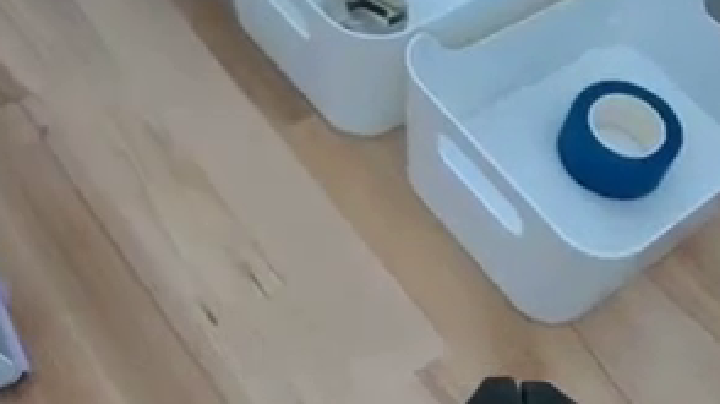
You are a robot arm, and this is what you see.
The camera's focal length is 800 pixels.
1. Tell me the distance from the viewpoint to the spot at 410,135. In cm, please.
~38.1 centimetres
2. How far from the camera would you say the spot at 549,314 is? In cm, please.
~36.6 centimetres
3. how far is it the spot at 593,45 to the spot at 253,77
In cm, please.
~19.6 centimetres
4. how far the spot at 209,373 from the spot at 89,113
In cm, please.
~15.7 centimetres
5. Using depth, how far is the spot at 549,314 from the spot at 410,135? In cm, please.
~10.7 centimetres
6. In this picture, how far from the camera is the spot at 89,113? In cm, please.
~42.7 centimetres
